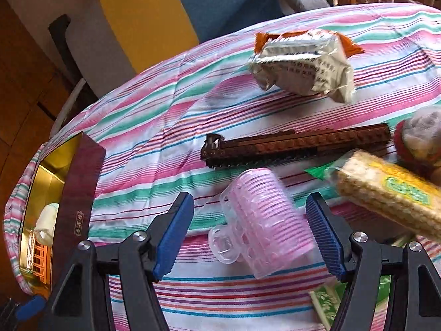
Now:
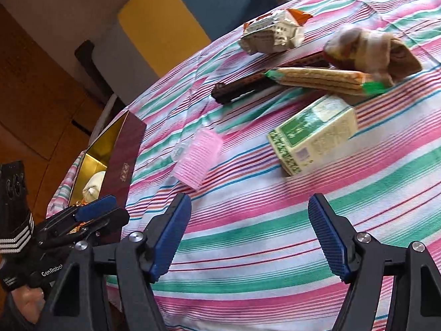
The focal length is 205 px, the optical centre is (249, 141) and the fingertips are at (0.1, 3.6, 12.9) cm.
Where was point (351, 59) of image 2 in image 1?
[435, 166]
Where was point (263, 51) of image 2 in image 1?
[286, 88]
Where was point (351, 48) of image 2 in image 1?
out of view
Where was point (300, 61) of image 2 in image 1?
[352, 135]
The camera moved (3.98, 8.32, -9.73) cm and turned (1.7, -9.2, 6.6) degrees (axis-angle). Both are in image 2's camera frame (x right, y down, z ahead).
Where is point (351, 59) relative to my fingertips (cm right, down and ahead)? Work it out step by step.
Same point in image 1: (435, 166)
Lens distortion: too large to triangulate
Depth by eye ≈ 16.9 cm
Right of the camera ≈ 9.9 cm
Down from the camera ≈ -7.9 cm
Offset = (right, down, depth) - fingertips = (9.9, -7.9, 16.9) - (0.1, 3.6, 12.9) = (9.8, -11.5, 4.0) cm
Between the fingers? no
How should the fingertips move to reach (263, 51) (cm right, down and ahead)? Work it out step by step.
Same point in image 1: (286, 88)
Lens distortion: small
With the camera's turn undone = (286, 88) rotated by (-1.7, 9.2, -6.6) degrees = (314, 86)
Shift in x = 314 - 263 = 51 px
Pixels from centre = 314 - 249 = 65 px
Depth = (focal length × move right - pixels from centre × move ahead) / shift = (205 × 3.98 - 65 × (-9.73)) / 51 = (815.9 - (-632.45)) / 51 = 1448.35 / 51 = 28.4 cm
Right of the camera ≈ 2.2 cm
Down from the camera ≈ -13.3 cm
Offset = (right, down, depth) - fingertips = (2.2, -13.3, 28.4) - (0.1, 3.6, 12.9) = (2.1, -16.9, 15.5) cm
Between the fingers? no
